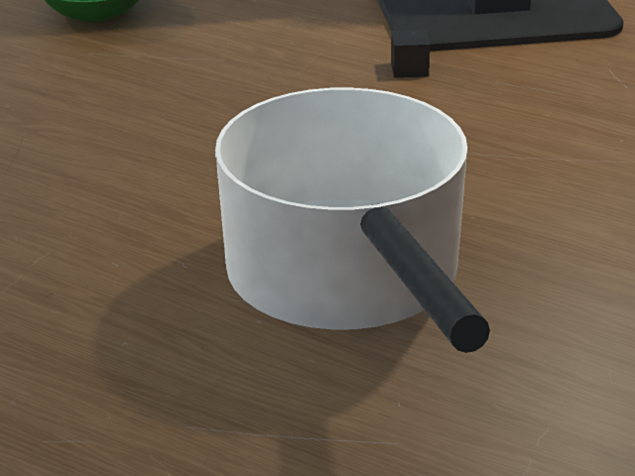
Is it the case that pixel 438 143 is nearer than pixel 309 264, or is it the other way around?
pixel 309 264

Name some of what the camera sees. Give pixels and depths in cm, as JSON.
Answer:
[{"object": "cube", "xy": [410, 54], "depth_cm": 121.0}]

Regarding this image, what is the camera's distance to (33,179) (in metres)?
1.078

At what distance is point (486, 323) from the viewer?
0.709 meters

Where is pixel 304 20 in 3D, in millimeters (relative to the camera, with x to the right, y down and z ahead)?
(-13, -212, 1331)

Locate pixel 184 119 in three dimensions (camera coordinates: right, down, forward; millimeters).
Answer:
(-113, -101, 1160)

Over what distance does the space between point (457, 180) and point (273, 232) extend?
0.127m

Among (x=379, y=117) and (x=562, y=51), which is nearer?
(x=379, y=117)

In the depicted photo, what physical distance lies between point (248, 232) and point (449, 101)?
347mm

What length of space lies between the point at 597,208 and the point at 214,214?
28.9 cm

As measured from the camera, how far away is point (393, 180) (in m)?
1.020

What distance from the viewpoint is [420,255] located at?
0.781 meters

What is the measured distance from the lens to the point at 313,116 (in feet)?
3.285

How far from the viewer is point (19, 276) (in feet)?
3.165

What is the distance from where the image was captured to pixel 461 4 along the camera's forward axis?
1333 mm

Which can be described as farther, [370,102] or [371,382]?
[370,102]

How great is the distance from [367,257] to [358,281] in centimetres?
1.9

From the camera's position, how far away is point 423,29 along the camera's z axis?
4.217 ft
